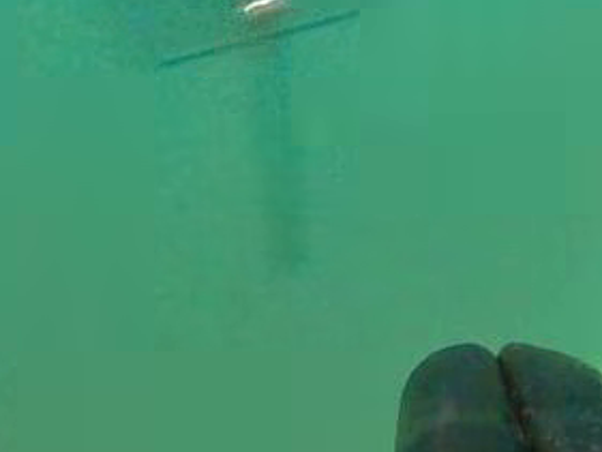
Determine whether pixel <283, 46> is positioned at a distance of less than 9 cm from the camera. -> no
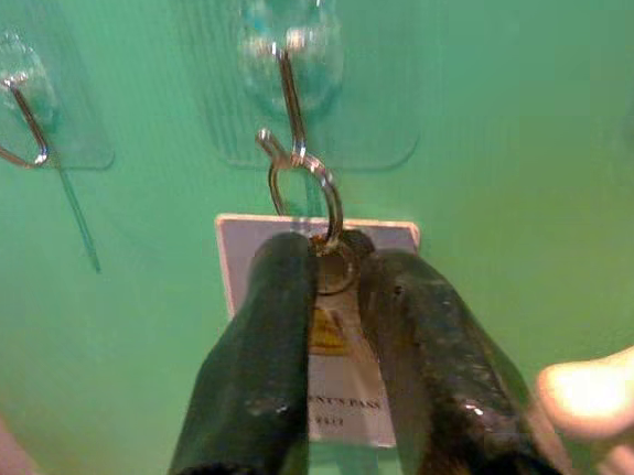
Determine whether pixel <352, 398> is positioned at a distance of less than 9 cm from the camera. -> no
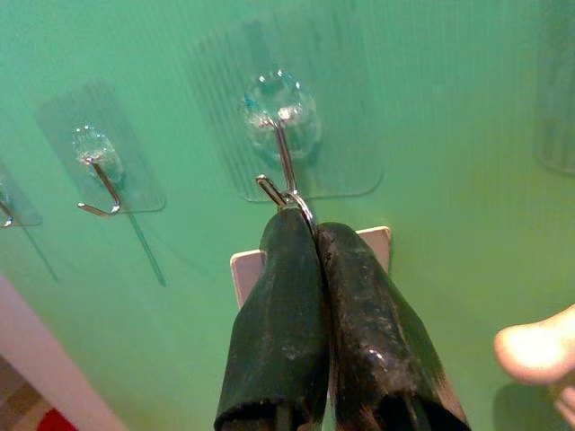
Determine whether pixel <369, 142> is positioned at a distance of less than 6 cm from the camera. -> no
